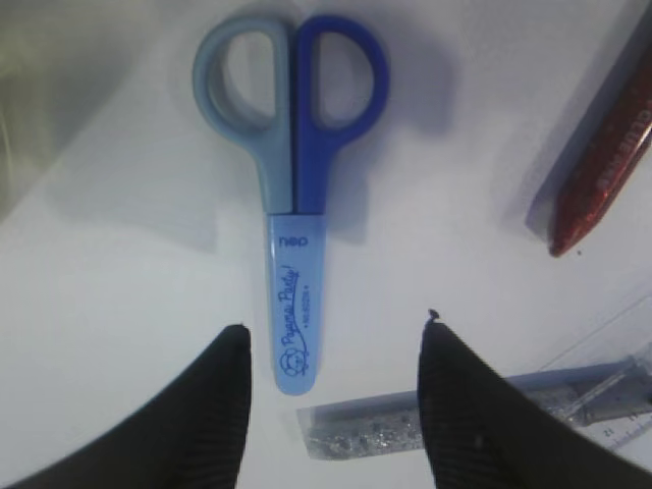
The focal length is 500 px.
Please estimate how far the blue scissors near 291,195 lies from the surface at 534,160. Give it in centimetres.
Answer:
About 7.4 centimetres.
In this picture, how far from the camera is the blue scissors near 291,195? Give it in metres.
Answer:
About 0.148 metres.
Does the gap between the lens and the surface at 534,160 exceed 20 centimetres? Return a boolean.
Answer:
False
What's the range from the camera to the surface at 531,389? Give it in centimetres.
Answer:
About 18.2 centimetres.
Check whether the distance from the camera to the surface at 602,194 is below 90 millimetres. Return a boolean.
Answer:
False
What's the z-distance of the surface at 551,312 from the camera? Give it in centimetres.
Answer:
About 17.4 centimetres.
